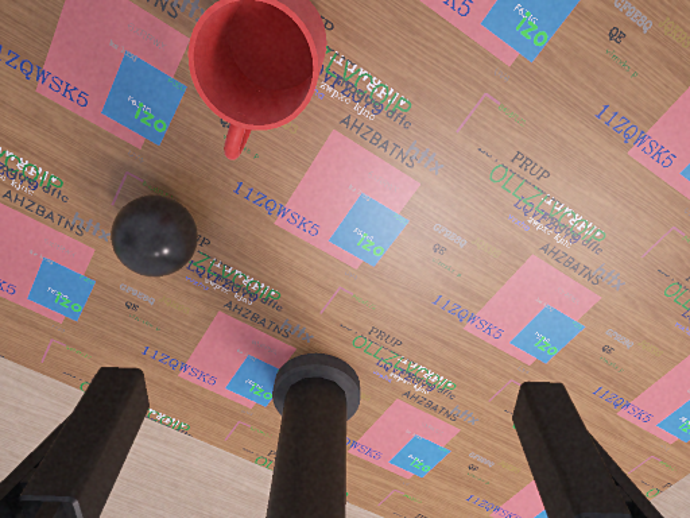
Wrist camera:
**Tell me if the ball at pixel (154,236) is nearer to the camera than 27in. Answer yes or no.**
Yes

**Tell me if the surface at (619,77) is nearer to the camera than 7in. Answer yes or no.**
No

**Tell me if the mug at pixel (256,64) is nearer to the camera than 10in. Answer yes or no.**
No

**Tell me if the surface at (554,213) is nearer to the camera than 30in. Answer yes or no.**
Yes

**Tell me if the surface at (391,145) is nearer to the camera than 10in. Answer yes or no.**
No

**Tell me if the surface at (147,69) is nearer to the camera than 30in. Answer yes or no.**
Yes

